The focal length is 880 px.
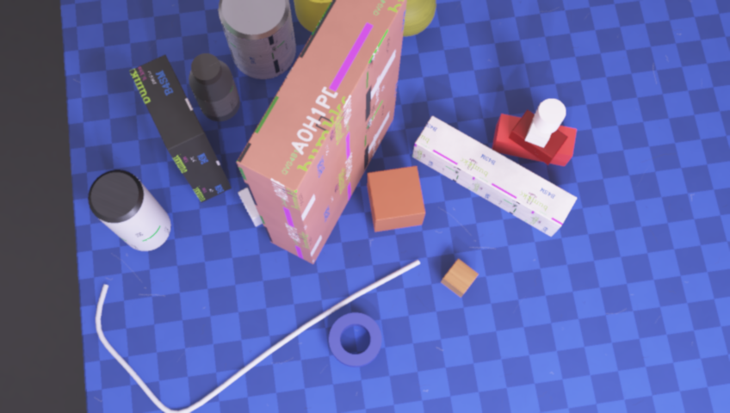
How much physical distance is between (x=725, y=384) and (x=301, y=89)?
0.560m

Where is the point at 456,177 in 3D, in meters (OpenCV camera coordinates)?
(0.101, -0.032, 0.965)

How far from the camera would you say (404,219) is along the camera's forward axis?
3.051ft

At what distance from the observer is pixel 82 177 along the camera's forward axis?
3.204 ft

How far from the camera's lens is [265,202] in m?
0.773

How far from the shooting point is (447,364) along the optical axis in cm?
92.7

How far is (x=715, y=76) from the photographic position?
1.015 meters

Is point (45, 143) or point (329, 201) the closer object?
point (329, 201)

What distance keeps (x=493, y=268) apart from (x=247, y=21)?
36.9cm

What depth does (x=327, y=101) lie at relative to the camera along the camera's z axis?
2.285 ft

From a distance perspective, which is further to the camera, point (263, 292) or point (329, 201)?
point (263, 292)

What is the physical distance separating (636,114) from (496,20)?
19.5 cm

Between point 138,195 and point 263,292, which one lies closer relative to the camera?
point 138,195

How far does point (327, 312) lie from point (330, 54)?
12.91 inches

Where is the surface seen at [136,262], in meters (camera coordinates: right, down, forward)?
(-0.247, 0.061, 0.952)

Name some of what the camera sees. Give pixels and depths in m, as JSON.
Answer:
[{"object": "box", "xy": [493, 176], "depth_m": 0.930}]

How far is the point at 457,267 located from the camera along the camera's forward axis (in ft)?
3.041

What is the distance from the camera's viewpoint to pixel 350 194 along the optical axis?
3.175 ft
